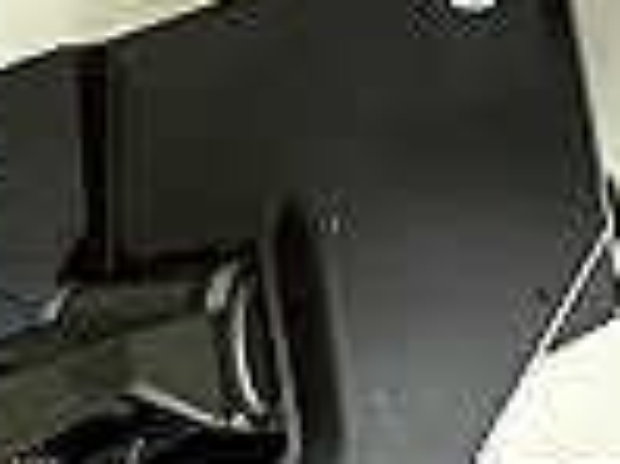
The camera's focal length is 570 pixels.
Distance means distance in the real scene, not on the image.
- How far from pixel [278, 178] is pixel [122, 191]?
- Approximately 18.7 centimeters.
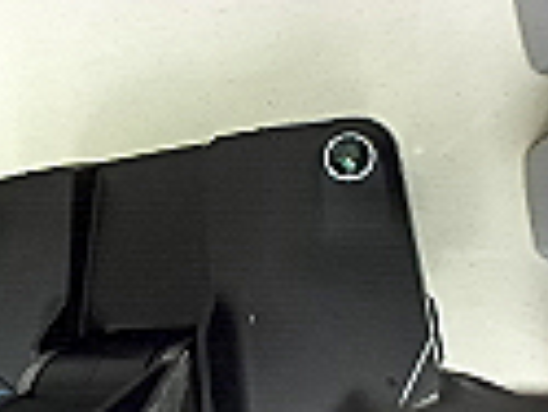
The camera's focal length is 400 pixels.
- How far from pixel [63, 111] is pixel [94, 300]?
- Approximately 53.0 centimeters.
